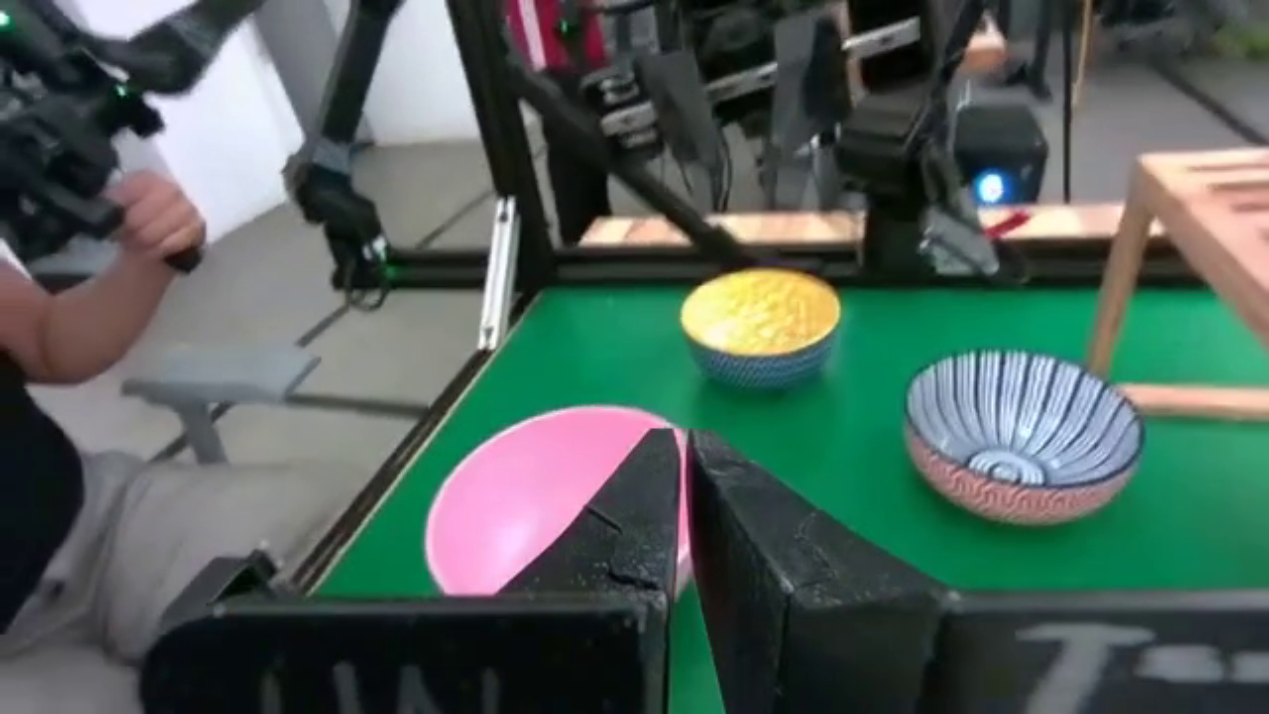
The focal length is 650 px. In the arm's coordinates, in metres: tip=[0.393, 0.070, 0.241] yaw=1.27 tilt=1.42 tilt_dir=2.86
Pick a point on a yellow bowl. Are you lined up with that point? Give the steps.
Yellow bowl: at (758, 322)
Going straight down, the gripper lands: below the image
Error right in the image ~ 0.063 m
Error up in the image ~ 0.373 m
Image right, in the arm's axes = (cos(yaw), sin(yaw)) = (cos(1.27), sin(1.27)) = (0.296, 0.955)
Image up, in the arm's axes = (-sin(yaw), cos(yaw)) = (-0.955, 0.296)
Move = error right * image right + error up * image up = 0.063 * (0.296, 0.955) + 0.373 * (-0.955, 0.296) = (-0.338, 0.171) m
Target = tip + move = (0.393, 0.070) + (-0.338, 0.171) = (0.055, 0.241) m
Length of the move = sqrt((-0.338)**2 + 0.171**2) = 0.379 m
Lined up (within 0.02 m)? 0.379 >= 0.02, so no
